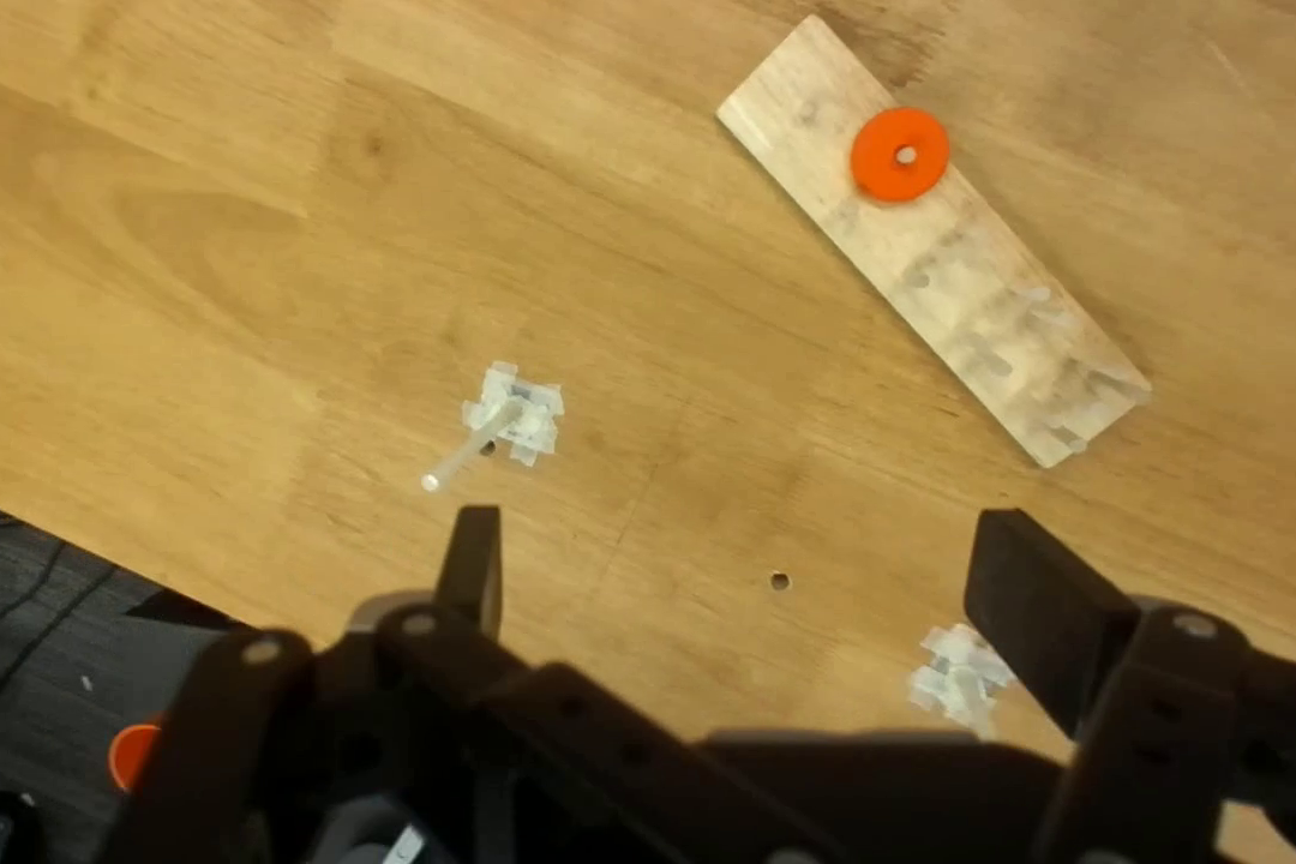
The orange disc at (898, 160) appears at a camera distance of 36 cm.
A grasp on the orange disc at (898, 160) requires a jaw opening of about 4 cm.
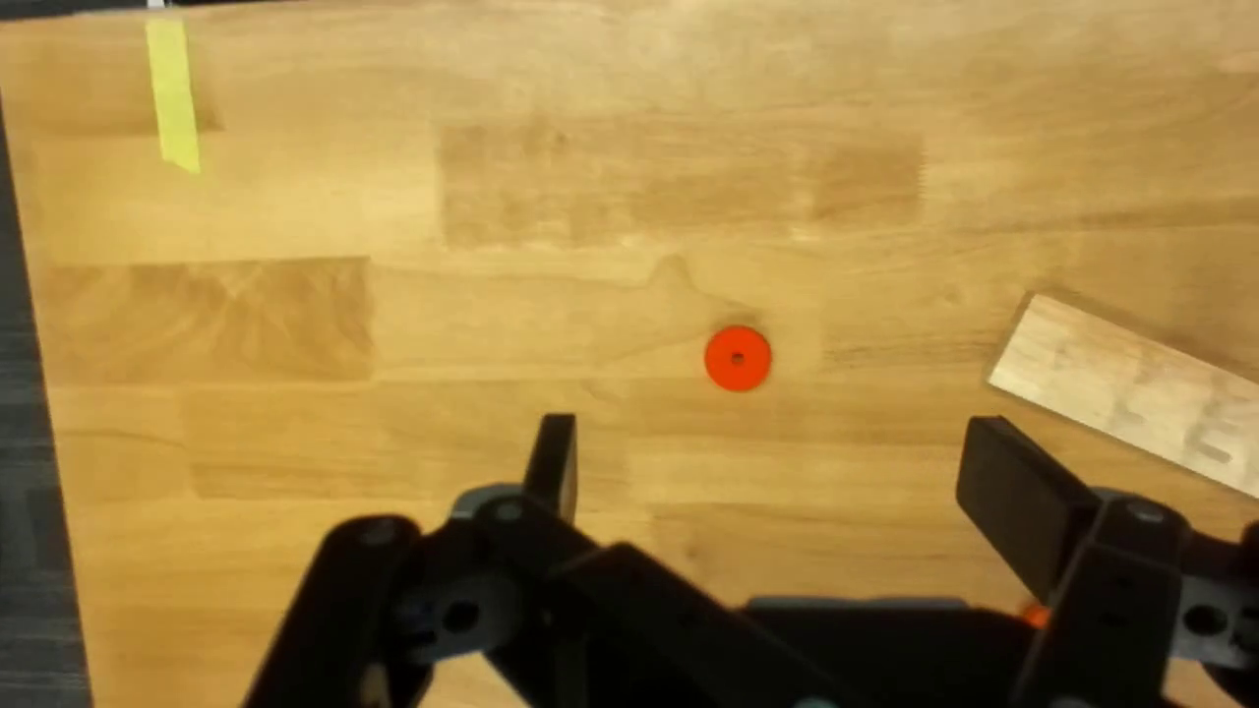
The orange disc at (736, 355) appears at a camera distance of 41 cm.
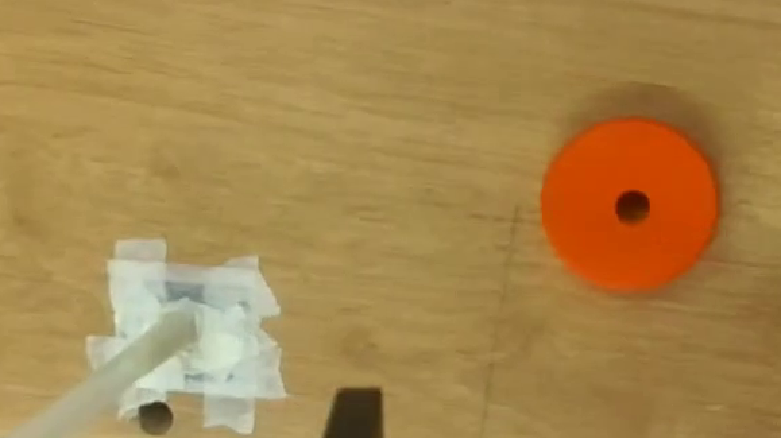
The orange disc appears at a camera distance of 21 cm.
